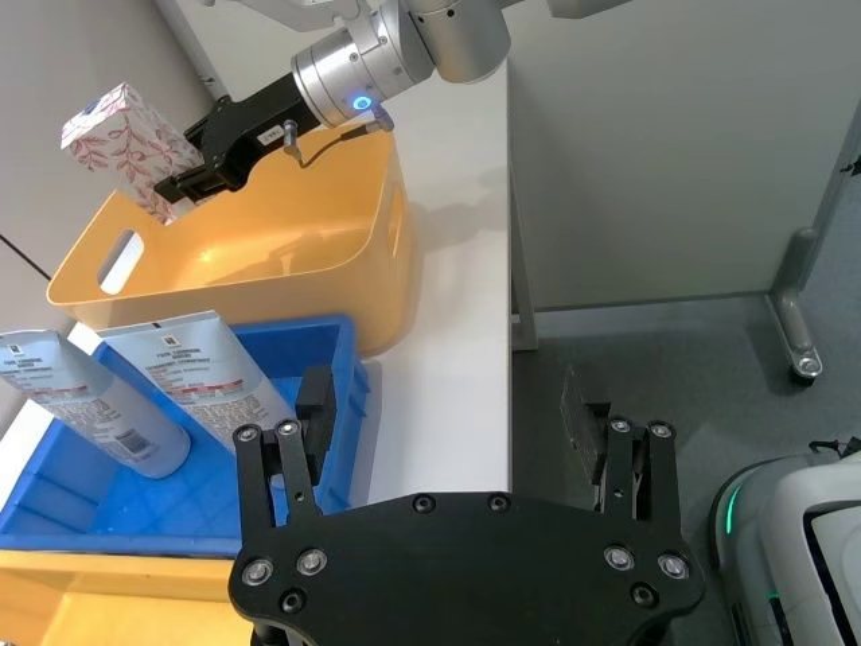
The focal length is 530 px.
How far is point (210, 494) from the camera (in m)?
0.474
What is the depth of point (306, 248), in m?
0.663
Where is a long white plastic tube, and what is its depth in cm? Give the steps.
Position in the image: (81, 403)
Opposite edges: (71, 427), (111, 371)
Size in pixels = √((111 - 71)² + (427 - 371)²) = 69 px
Actual size ≈ 5.5 cm
Distance = focal length · actual size / size in pixels = 530 · 5.5 / 69 = 42.2 cm
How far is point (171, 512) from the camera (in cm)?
46.9
